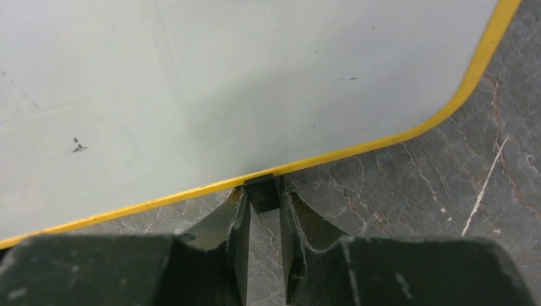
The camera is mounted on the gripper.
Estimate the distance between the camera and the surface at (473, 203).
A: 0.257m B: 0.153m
B
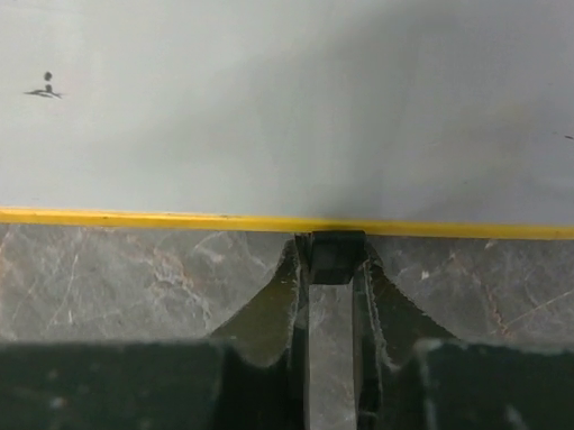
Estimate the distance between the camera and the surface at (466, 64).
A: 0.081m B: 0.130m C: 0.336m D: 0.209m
B
